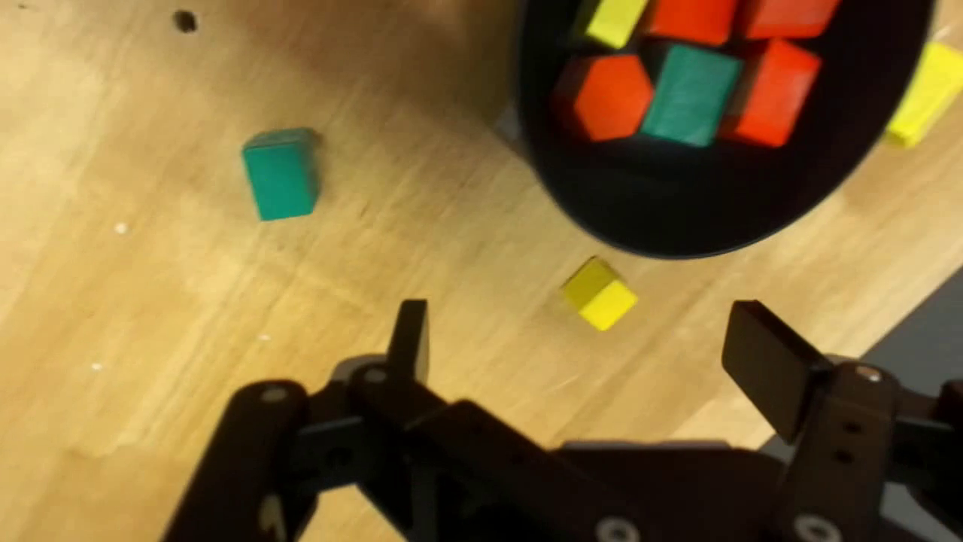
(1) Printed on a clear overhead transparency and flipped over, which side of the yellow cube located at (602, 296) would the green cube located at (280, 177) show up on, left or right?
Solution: Right.
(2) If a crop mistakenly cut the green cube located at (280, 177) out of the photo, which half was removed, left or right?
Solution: Left.
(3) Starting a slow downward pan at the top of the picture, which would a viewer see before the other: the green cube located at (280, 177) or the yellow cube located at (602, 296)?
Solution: The green cube.
